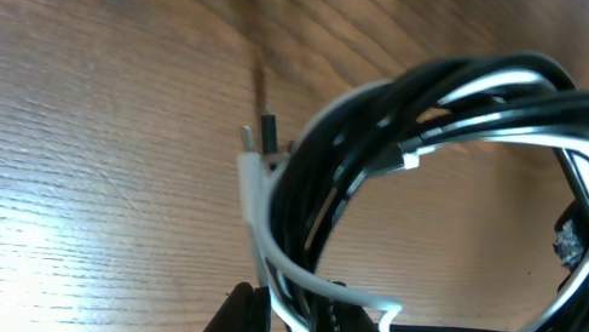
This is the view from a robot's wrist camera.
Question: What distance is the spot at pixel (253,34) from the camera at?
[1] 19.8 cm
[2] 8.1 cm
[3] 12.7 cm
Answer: [1] 19.8 cm

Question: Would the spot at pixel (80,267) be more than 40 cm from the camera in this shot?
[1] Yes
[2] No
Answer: [2] No

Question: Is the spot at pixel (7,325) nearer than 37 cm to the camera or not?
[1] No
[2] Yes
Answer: [2] Yes

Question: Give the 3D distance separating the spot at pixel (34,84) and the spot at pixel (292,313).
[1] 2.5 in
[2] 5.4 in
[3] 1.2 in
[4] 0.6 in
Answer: [2] 5.4 in

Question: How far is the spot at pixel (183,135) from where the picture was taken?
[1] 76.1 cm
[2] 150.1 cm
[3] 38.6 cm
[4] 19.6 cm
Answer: [4] 19.6 cm

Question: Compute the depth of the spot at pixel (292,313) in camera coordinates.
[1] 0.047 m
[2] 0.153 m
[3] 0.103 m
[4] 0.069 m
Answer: [3] 0.103 m

